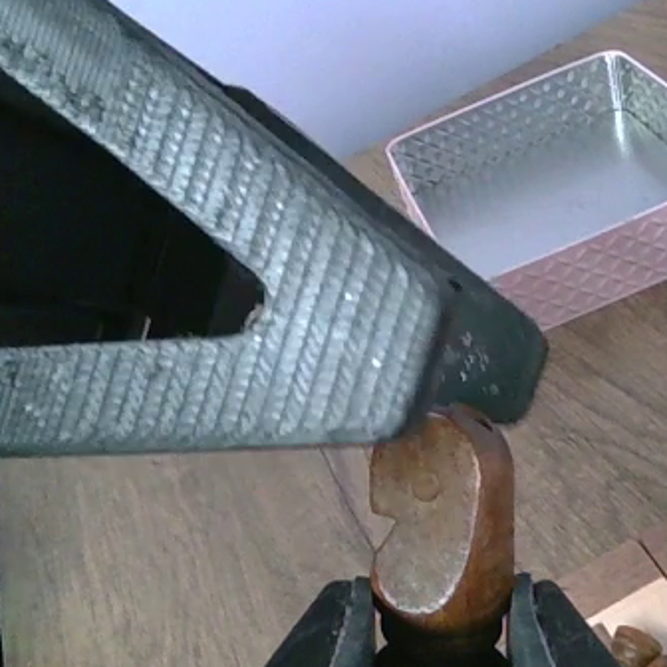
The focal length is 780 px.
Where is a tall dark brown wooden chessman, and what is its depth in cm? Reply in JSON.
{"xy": [441, 481], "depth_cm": 8.5}
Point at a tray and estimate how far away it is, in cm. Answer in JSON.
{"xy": [586, 183], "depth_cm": 51.4}
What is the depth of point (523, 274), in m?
0.39
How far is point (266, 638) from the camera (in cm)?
34.5
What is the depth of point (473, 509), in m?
0.08
